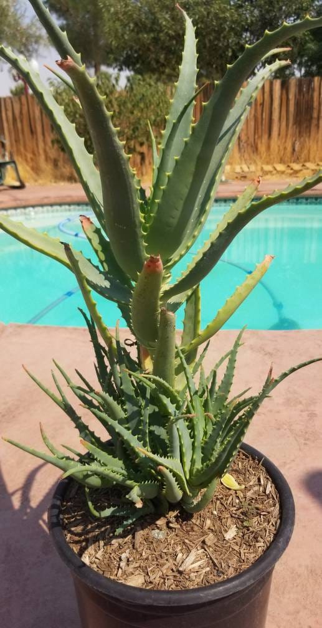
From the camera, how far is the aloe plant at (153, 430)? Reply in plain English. It's roughly 114.9 centimetres from the lens.
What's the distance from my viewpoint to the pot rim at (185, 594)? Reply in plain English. Close to 100.9 centimetres.
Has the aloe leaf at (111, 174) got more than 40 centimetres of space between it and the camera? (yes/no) yes
